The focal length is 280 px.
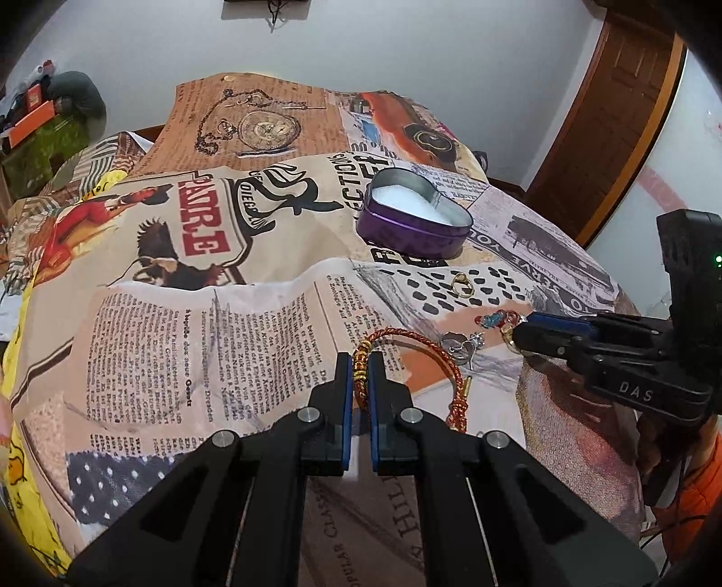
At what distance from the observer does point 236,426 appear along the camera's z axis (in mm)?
114

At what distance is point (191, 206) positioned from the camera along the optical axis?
0.672ft

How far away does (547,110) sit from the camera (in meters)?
1.378

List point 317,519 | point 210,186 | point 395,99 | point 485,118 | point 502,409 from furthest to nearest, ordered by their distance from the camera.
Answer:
point 485,118
point 395,99
point 210,186
point 502,409
point 317,519

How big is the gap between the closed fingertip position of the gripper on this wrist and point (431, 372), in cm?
4.0

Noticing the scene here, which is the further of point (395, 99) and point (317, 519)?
point (395, 99)

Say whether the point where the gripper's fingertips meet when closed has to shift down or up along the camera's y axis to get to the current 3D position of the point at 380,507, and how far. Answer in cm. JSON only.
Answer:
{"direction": "down", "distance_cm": 5.2}

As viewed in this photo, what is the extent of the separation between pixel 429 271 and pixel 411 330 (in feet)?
0.240

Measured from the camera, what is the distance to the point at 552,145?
5.023ft

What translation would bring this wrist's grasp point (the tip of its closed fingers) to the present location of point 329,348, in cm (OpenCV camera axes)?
(-1.6, -0.6, 0.7)

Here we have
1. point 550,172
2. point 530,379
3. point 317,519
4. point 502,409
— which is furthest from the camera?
point 550,172

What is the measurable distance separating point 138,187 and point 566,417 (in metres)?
0.509

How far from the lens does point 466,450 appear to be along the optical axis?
6.6cm

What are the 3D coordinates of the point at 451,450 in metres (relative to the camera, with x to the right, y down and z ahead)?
(0.024, 0.042, 0.062)

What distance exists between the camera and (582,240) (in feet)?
3.125

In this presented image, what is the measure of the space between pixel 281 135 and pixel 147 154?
10.92 inches

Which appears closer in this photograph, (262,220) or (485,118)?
(262,220)

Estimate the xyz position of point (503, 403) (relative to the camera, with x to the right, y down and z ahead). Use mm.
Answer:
(75, 59, 123)

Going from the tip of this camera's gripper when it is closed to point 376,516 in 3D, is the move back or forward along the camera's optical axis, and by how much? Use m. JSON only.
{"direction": "back", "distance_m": 0.047}

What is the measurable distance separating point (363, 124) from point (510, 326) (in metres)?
0.591

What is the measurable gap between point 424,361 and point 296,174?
0.868 ft

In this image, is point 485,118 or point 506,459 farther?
point 485,118

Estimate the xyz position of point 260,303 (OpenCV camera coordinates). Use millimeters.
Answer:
(-64, 7, 167)

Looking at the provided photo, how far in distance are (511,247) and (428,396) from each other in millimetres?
221

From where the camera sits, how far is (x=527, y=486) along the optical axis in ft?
0.158

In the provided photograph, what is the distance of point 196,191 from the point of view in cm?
21.9

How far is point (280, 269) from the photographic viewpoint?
0.187 meters
